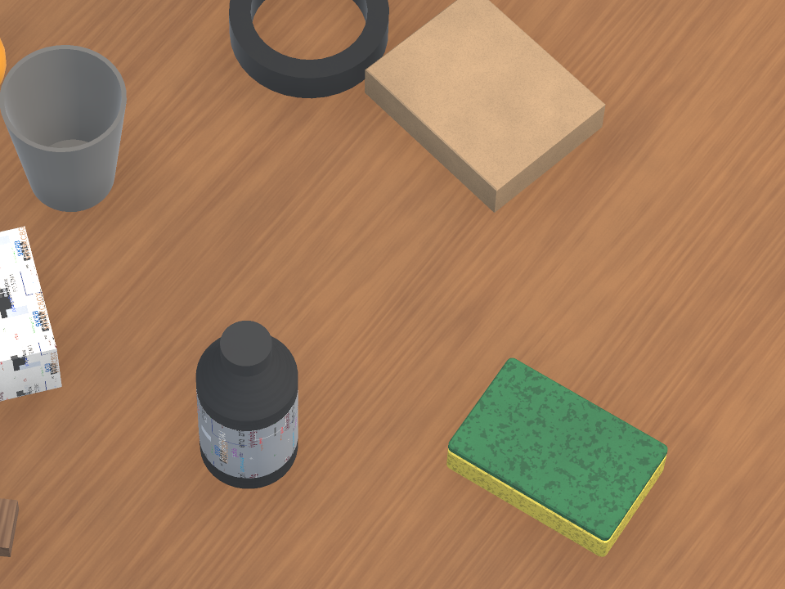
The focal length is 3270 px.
the sponge seen at 556,456 observed depth (m): 1.97
the bottle seen at 248,406 observed depth (m): 1.90
the box seen at 484,100 observed depth (m): 2.09
the spot at 522,83 observed depth (m): 2.10
the spot at 405,419 observed depth (m): 2.01
the cup seen at 65,117 observed depth (m): 2.08
measured distance the bottle seen at 248,406 to the sponge seen at 556,456 (m): 0.20
